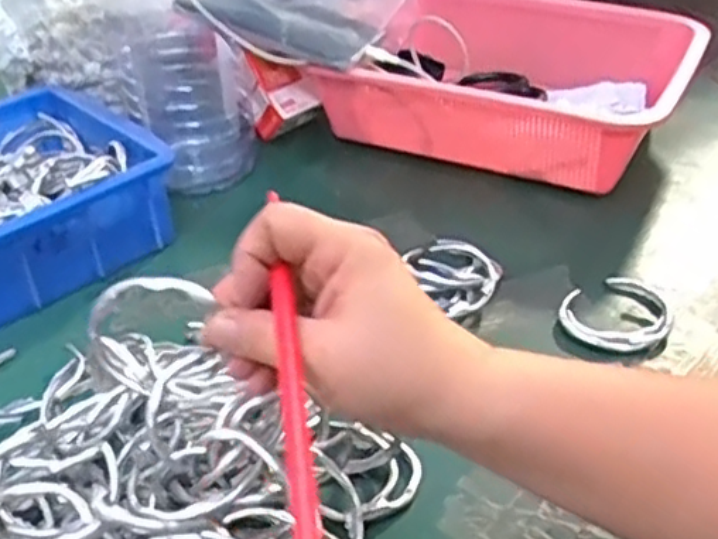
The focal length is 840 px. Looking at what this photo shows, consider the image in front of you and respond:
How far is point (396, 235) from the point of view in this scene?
0.62m

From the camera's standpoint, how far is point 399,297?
321 millimetres

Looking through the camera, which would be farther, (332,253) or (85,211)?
(85,211)

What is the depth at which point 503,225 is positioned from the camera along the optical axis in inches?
23.53

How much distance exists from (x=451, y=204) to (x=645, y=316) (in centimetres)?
16.8

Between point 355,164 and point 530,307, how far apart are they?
8.73 inches

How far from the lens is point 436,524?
404mm

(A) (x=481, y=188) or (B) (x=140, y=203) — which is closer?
(B) (x=140, y=203)

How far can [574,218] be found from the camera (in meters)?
0.63

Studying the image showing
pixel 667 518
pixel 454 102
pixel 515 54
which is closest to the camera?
pixel 667 518

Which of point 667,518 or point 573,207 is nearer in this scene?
point 667,518

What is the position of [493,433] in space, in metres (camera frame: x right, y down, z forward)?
(0.052, 0.063, 0.320)

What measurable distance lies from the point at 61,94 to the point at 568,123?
1.267ft

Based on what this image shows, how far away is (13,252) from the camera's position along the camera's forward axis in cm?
51.6

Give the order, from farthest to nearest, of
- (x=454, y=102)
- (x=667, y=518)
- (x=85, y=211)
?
1. (x=454, y=102)
2. (x=85, y=211)
3. (x=667, y=518)

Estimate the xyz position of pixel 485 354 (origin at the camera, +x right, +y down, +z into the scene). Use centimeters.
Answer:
(4.9, 3.3, 32.5)

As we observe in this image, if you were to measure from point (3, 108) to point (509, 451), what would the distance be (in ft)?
1.61

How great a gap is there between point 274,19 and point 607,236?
0.30m

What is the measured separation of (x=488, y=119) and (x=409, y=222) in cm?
9.5

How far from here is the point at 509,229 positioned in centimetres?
59.5

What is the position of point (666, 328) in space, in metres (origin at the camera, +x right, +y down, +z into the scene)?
(0.188, 0.036, 0.511)

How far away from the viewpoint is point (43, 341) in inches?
20.40

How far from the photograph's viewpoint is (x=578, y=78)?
789mm
